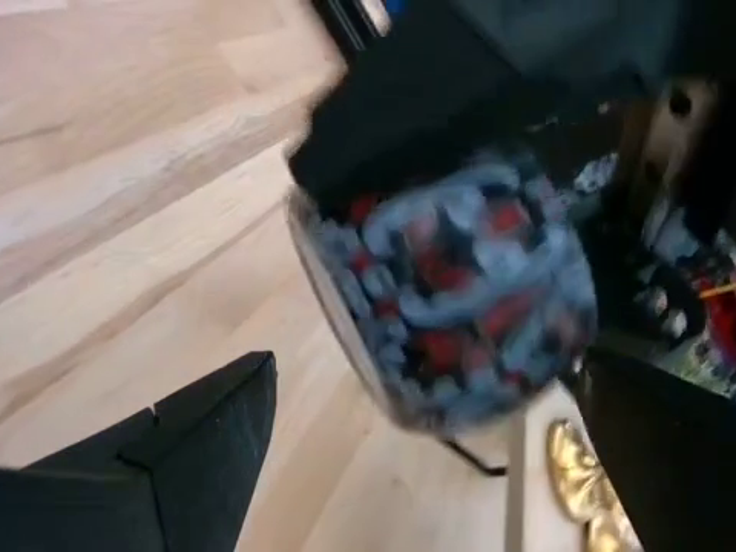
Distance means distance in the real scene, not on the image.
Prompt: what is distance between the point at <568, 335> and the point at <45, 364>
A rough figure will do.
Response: roughly 26 centimetres

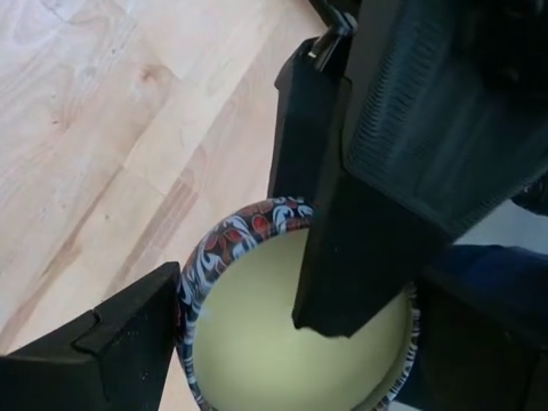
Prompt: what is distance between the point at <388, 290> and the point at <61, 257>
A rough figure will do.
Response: roughly 26 centimetres

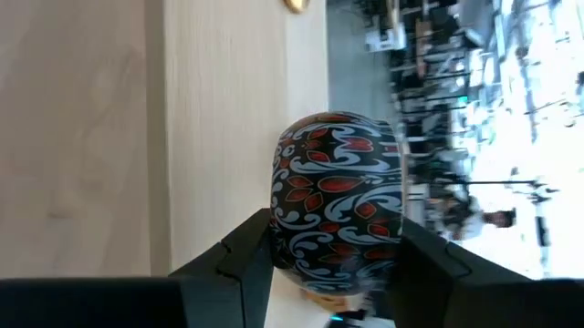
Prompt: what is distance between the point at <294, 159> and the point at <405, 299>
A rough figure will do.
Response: roughly 5 centimetres

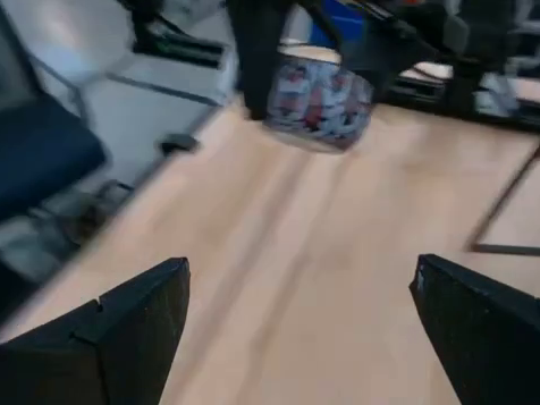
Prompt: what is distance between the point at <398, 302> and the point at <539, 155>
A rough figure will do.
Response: roughly 18 centimetres

